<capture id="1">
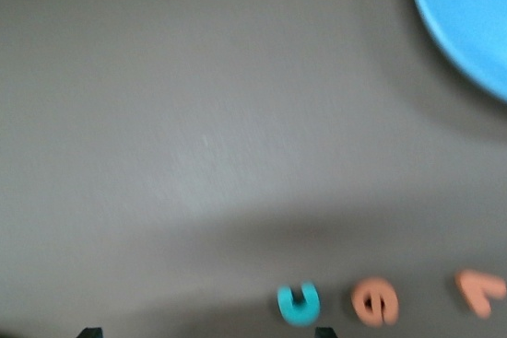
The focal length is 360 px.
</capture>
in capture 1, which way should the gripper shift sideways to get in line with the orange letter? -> right
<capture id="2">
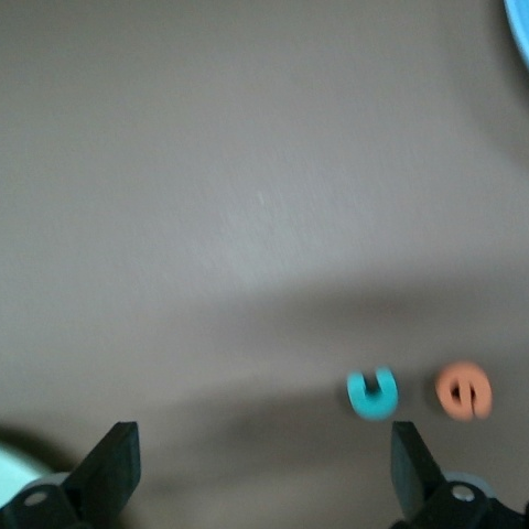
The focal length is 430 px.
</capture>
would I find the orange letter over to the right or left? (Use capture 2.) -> right
